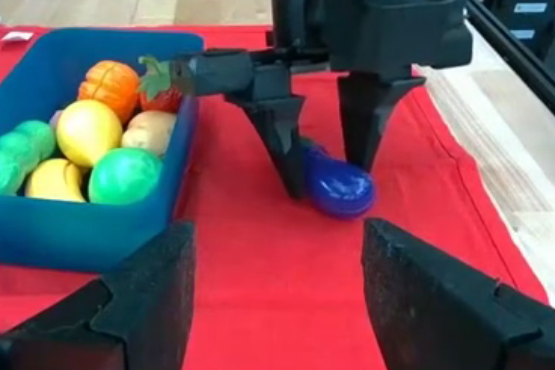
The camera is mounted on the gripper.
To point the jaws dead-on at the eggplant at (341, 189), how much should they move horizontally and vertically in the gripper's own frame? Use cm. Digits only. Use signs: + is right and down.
6.1, 6.3
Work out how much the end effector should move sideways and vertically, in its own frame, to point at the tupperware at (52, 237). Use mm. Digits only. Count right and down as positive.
-101, 71
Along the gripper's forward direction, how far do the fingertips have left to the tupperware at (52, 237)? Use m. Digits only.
0.130
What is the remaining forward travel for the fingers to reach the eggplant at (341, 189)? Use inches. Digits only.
7.0
